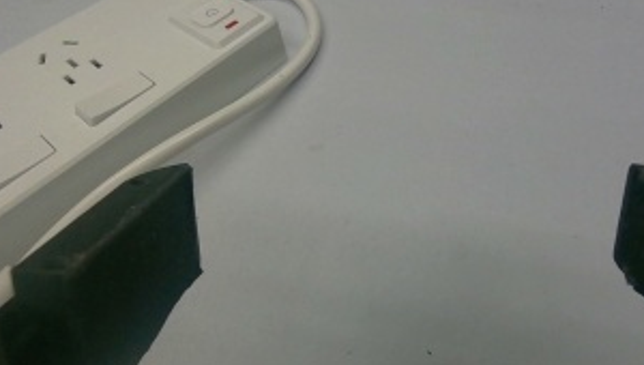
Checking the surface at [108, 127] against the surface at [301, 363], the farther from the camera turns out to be the surface at [108, 127].
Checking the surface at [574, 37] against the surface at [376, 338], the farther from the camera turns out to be the surface at [574, 37].
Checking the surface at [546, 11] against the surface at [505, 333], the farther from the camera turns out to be the surface at [546, 11].
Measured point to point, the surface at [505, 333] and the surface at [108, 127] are 16 cm apart.
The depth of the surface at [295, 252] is 17 cm.
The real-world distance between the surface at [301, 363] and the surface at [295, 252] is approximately 4 cm.
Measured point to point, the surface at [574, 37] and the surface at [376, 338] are 18 cm apart.
